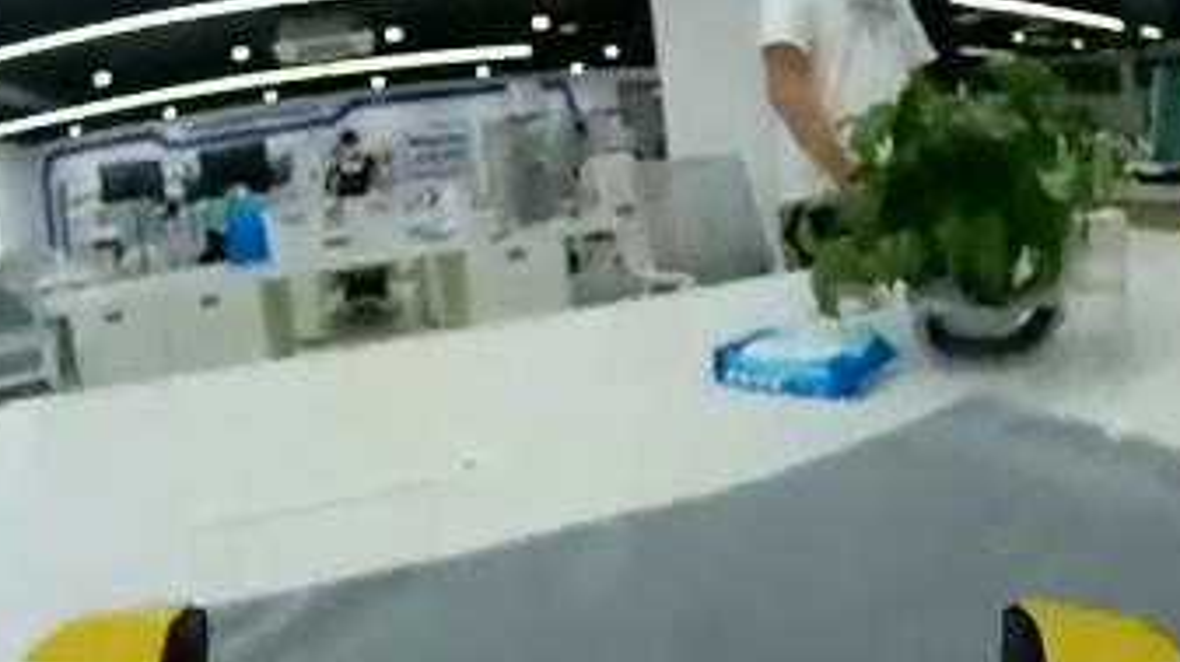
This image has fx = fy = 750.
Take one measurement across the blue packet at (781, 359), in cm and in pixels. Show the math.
Actual span ≈ 18.2 cm
Edge pixels: (716, 359), (894, 359)
Span in the image = 894 − 716 = 178 px
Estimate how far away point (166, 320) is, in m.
2.445
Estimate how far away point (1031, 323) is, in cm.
67.8
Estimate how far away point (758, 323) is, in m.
1.012
